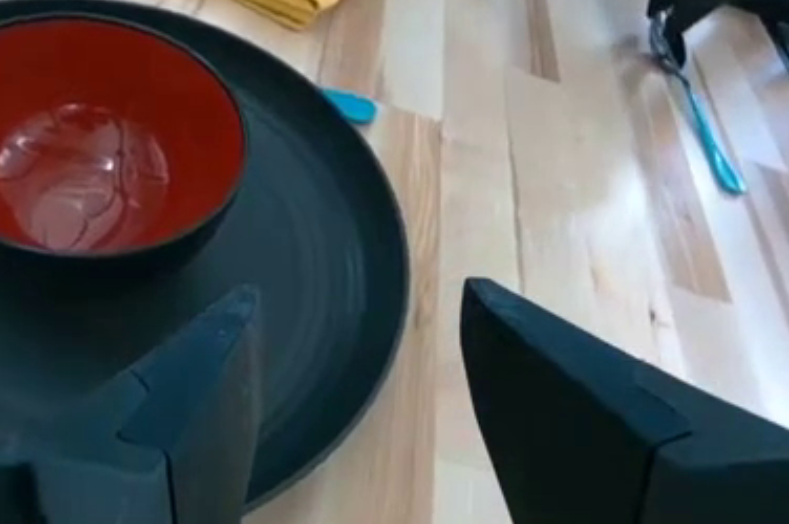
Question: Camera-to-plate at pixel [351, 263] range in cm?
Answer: 30.0 cm.

